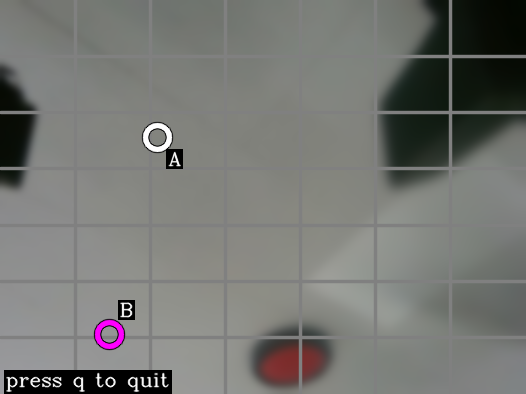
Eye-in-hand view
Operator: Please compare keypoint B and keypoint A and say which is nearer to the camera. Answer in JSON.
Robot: {"result": "keypoint A"}
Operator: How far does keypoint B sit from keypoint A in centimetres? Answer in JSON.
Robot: {"result_cm": 16.8}
